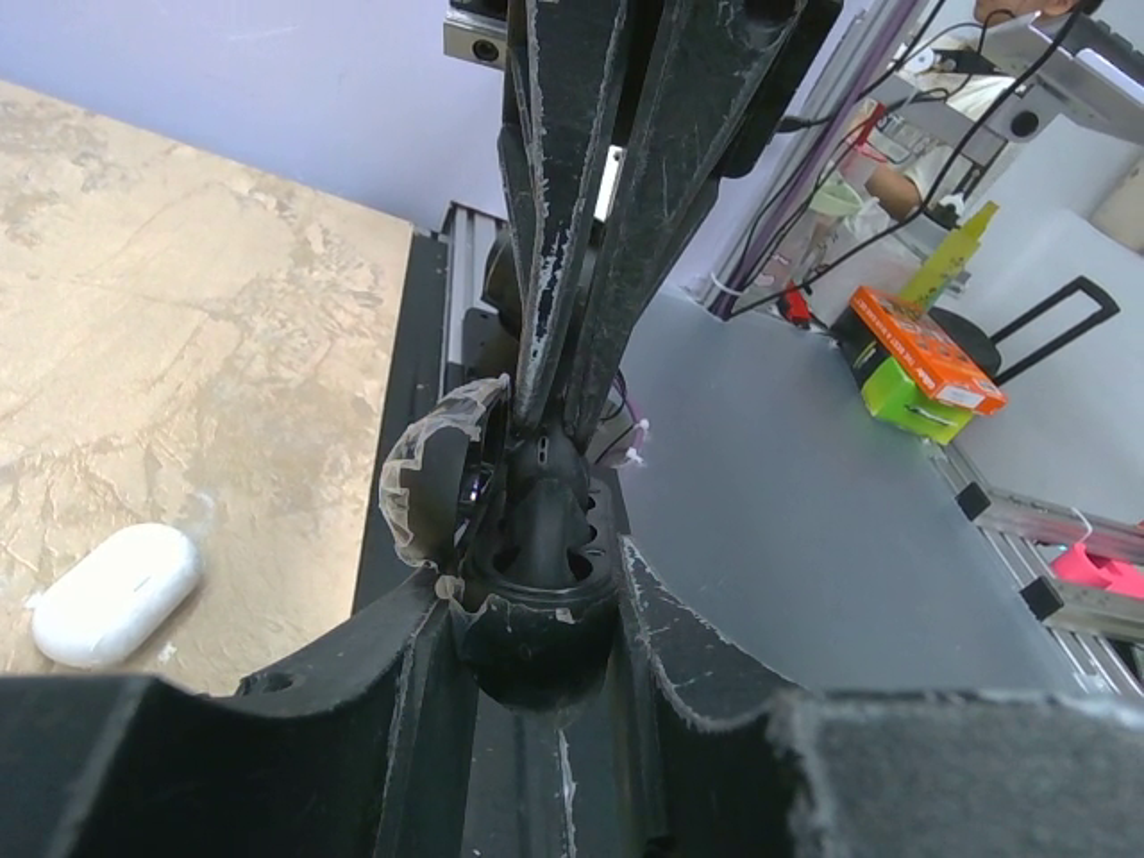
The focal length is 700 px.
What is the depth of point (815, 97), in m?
0.650
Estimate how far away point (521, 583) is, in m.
0.100
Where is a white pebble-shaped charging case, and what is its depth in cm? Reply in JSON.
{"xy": [93, 617], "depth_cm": 26.1}
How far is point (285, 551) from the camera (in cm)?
34.2
